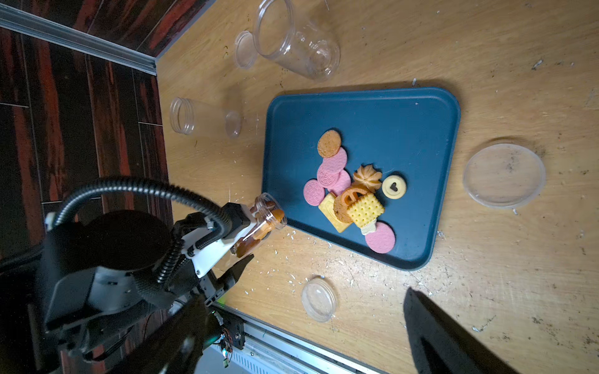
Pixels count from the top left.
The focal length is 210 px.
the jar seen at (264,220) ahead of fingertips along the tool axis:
178 mm.
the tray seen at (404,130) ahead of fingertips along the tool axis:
215 mm.
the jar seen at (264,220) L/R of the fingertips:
Left.
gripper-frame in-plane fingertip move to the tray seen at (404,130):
Right: 131 mm / up: 26 mm.
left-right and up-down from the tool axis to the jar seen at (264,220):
Left: 56 mm / down: 84 mm.
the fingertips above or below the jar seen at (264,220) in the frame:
Below.
